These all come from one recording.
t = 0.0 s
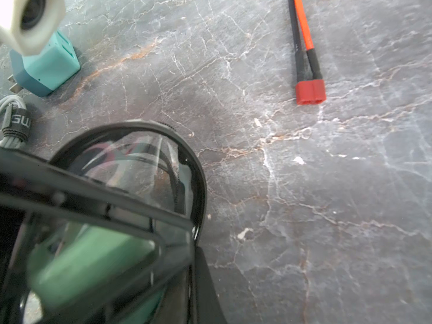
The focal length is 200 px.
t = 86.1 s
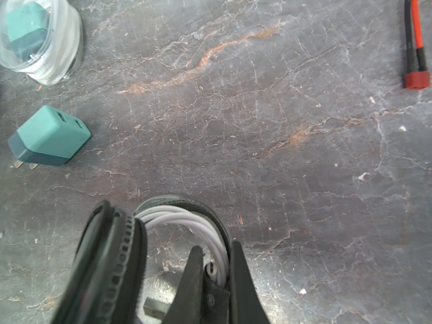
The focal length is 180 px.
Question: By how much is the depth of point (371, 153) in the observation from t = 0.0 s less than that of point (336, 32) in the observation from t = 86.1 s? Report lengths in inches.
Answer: 2.1

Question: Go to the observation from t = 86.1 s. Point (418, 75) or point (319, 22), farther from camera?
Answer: point (319, 22)

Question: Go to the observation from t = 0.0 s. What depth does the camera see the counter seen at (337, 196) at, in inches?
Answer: 4.3

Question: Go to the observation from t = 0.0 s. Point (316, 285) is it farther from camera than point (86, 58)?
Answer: no

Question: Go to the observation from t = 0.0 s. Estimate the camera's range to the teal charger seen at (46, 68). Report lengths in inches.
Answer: 5.4

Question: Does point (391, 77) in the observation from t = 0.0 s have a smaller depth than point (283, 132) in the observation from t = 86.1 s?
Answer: yes

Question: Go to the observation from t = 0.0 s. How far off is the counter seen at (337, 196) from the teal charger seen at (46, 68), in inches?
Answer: 8.5

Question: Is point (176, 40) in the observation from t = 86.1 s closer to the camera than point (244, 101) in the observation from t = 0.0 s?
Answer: no

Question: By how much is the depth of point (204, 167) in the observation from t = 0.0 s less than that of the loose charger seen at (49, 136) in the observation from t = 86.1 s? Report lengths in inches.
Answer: 1.3

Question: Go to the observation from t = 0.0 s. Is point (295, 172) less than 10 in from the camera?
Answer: yes

